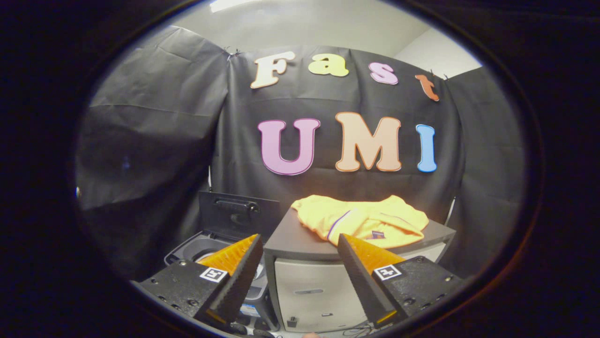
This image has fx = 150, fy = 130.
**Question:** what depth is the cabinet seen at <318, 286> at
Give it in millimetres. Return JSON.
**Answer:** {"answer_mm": 192}

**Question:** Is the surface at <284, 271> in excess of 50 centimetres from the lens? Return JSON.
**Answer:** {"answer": false}

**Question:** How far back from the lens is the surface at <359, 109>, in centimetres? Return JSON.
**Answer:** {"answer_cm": 62.4}

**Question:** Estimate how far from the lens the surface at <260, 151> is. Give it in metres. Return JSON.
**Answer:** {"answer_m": 0.731}

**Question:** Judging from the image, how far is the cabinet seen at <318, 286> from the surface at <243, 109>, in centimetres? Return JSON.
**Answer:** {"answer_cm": 85.0}

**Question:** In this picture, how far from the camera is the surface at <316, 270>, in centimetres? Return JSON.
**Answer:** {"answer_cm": 18.8}

